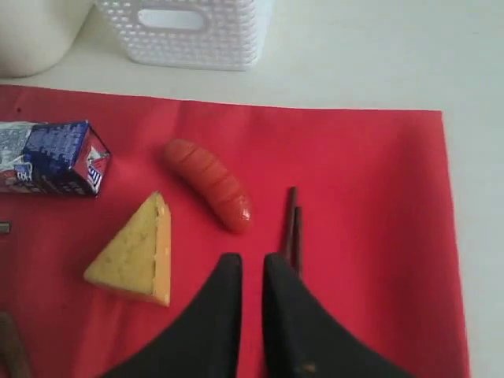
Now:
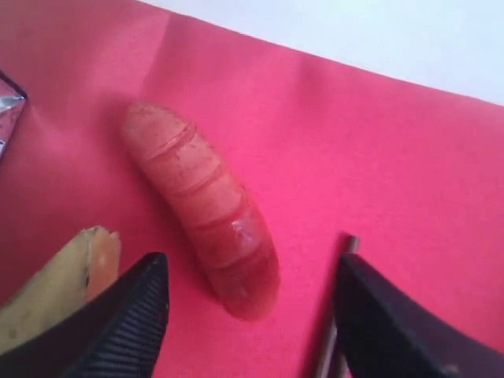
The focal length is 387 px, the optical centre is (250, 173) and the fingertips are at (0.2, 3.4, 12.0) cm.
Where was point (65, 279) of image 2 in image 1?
[147, 215]
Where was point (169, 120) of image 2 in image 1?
[186, 143]
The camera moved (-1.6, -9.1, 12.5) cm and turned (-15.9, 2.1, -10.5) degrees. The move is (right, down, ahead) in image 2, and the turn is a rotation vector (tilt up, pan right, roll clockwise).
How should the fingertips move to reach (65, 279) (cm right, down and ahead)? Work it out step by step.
In image 1: (147, 215)
Lens distortion: small
Without the rotation = (147, 215) rotated by (15.9, -2.1, 10.5) degrees = (134, 86)
Disparity in y = 86 - 279 = -193 px
Pixels from centre = 86 - 173 = -87 px
Depth = (focal length × move down - pixels from centre × move ahead) / disparity = (387 × (-9.1) - (-87) × 12.5) / (-193) = (-3521.7 - (-1087.5)) / (-193) = -2434.2 / (-193) = 12.6 cm
Right of the camera = (x - centre x) × depth / focal length = (65 - 250) × 12.6 / 387 = -6.0 cm
Down from the camera = (y - centre y) × depth / focal length = (279 - 173) × 12.6 / 387 = 3.5 cm
Offset = (right, down, depth) - fingertips = (-6.0, 3.5, 12.6) - (0.2, 3.4, 12.0) = (-6.2, 0.1, 0.6) cm
Would the fingertips close on that exact spot? no
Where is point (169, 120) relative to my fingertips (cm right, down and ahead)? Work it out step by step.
In image 1: (186, 143)
Lens distortion: small
Without the rotation = (186, 143) rotated by (15.9, -2.1, 10.5) degrees = (184, 16)
Disparity in y = 16 - 120 = -104 px
Pixels from centre = 16 - 173 = -157 px
Depth = (focal length × move down - pixels from centre × move ahead) / disparity = (387 × (-9.1) - (-157) × 12.5) / (-104) = (-3521.7 - (-1962.5)) / (-104) = -1559.2 / (-104) = 15.0 cm
Right of the camera = (x - centre x) × depth / focal length = (169 - 250) × 15.0 / 387 = -3.1 cm
Down from the camera = (y - centre y) × depth / focal length = (120 - 173) × 15.0 / 387 = -2.1 cm
Offset = (right, down, depth) - fingertips = (-3.1, -2.1, 15.0) - (0.2, 3.4, 12.0) = (-3.3, -5.5, 3.0) cm
Would the fingertips close on that exact spot? no
